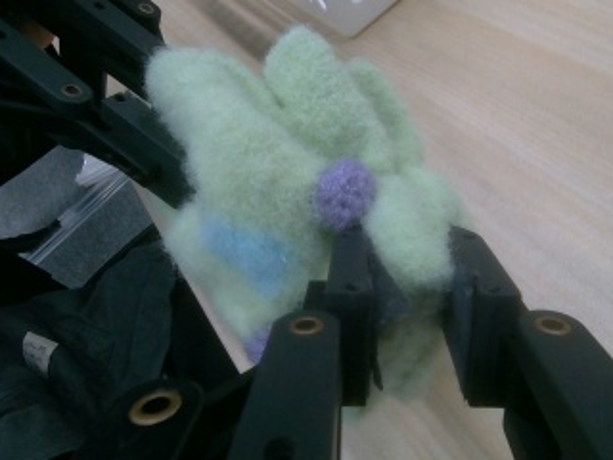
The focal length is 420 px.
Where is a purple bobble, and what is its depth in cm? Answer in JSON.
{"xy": [345, 190], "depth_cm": 8.6}
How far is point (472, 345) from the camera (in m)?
0.07
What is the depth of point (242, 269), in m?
0.09
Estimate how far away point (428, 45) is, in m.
0.21
